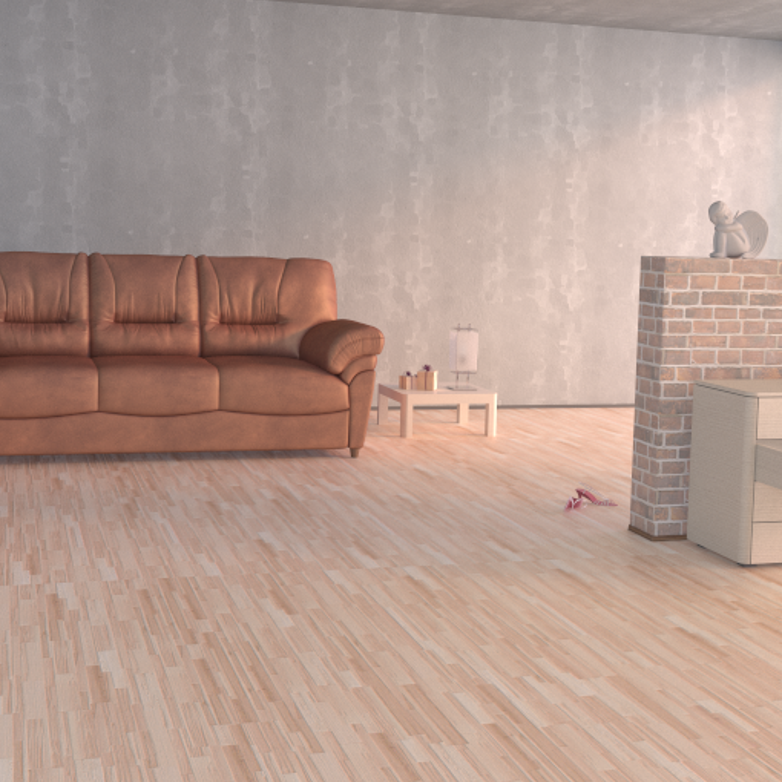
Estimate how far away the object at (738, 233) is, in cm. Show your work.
Endpoints: (713, 228), (768, 228)
Actual size ≈ 20.6 cm
Size in pixels = 768 − 713 = 55 px
Focal length ≈ 1360 px
Distance from the camera = focal length × actual size ÷ size in pixels = 1360 × 20.6 ÷ 55 = 509.4 cm
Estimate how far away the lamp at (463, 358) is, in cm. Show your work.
Endpoints: (463, 326), (461, 388)
Actual size ≈ 35.3 cm
Size in pixels = √((463 − 461)² + (388 − 326)²) = 62 px
Distance from the camera = focal length × actual size ÷ size in pixels = 1360 × 35.3 ÷ 62 = 774.3 cm
